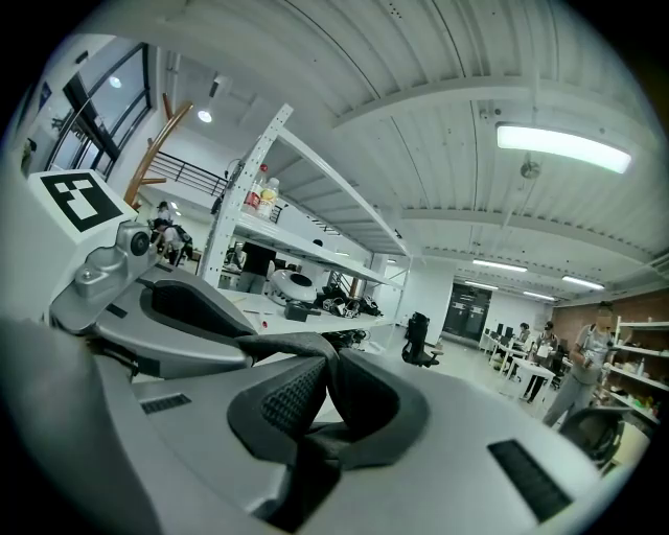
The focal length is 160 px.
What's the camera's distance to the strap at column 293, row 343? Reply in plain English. The strap at column 293, row 343 appears at a camera distance of 0.10m.
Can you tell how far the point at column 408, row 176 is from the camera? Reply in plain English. The distance between the lens and the point at column 408, row 176 is 1.89m.
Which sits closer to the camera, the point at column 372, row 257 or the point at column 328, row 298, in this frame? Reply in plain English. Between the point at column 372, row 257 and the point at column 328, row 298, the one closer to the camera is the point at column 328, row 298.
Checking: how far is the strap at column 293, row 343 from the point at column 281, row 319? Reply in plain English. The strap at column 293, row 343 and the point at column 281, row 319 are 0.79m apart.
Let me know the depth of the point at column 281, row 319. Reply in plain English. The point at column 281, row 319 is at a depth of 0.81m.
